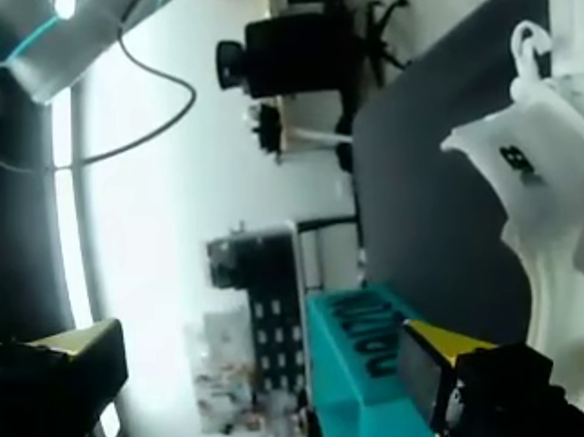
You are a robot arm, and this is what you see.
I want to know how far the point at 243,260 is from the camera. Measure in m. Use a full sentence. From the viewpoint of this photo, the point at 243,260 is 2.73 meters away.
I want to know how far the point at 363,174 is from the camera. Measure in m. Use a full sentence. From the viewpoint of this photo, the point at 363,174 is 0.82 meters away.
I want to know how far the point at 274,405 is from the camera. Measure in m. Use a full sentence. From the viewpoint of this photo, the point at 274,405 is 3.11 meters away.
I want to know how far the point at 575,298 is from the camera. Measure in m. Use a full sentence. From the viewpoint of this photo, the point at 575,298 is 0.18 meters away.
I want to know how far the point at 575,280 is from the camera. Measure in m. Use a full sentence. From the viewpoint of this photo, the point at 575,280 is 0.18 meters away.
